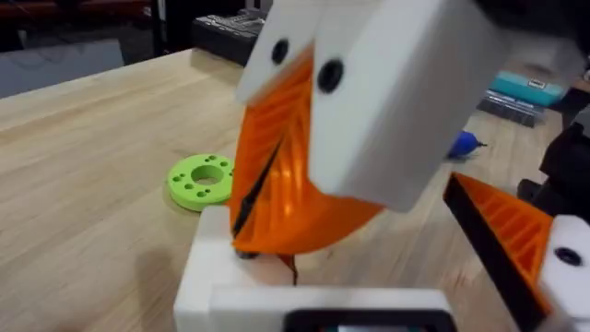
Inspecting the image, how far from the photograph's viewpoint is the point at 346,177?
9.8 cm

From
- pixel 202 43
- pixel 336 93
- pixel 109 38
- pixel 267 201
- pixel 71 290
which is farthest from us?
pixel 109 38

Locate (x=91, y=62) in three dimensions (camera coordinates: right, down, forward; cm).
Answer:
(-85.3, -45.5, 142.6)

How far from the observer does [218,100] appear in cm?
59.1

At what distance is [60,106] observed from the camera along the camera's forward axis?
0.506m

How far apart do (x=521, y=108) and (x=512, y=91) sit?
4.3cm

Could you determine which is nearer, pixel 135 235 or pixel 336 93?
pixel 336 93

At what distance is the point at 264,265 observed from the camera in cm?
11.5

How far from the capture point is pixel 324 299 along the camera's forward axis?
0.287ft

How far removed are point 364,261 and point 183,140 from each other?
11.73 inches

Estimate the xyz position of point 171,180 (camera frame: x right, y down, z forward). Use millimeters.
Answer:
(-138, 13, 384)

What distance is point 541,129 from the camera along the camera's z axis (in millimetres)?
693

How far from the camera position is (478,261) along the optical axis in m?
0.381

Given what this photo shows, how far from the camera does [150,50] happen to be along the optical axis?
304.5cm

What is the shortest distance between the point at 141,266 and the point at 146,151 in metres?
0.186

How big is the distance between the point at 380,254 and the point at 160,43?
2.988m

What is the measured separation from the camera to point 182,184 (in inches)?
14.98

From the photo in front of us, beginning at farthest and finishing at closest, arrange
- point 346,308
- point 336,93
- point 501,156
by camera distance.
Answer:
point 501,156 → point 336,93 → point 346,308

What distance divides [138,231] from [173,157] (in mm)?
131

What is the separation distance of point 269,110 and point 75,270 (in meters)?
0.263

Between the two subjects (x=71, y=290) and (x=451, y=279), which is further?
(x=451, y=279)

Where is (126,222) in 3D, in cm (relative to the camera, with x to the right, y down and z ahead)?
(-17.3, 5.6, 35.2)

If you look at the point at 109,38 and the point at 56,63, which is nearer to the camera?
the point at 56,63
